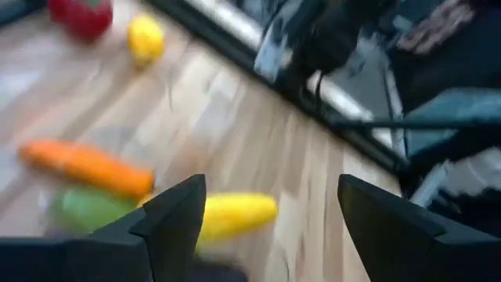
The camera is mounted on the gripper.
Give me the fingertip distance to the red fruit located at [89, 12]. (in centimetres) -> 34
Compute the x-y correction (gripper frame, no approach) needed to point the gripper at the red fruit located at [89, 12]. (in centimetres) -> left 21, up 10
